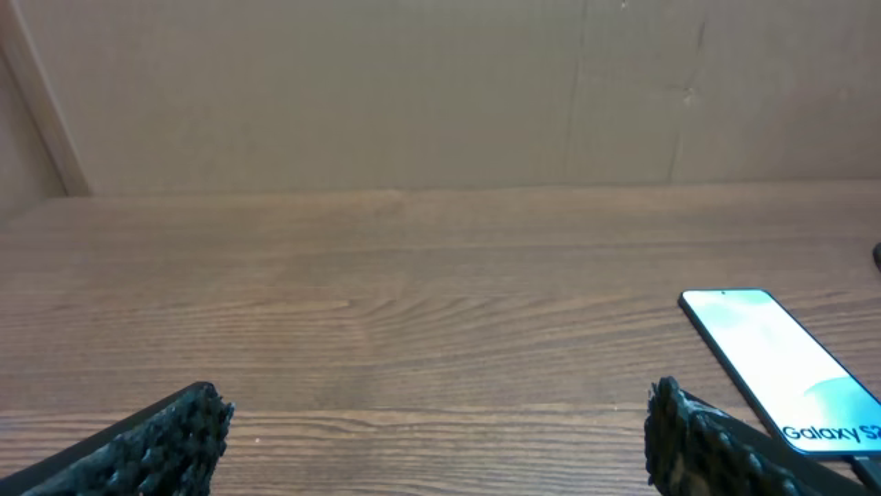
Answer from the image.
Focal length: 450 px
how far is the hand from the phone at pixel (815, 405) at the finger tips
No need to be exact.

310 mm

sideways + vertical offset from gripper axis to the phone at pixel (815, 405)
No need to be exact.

right 238 mm; down 141 mm

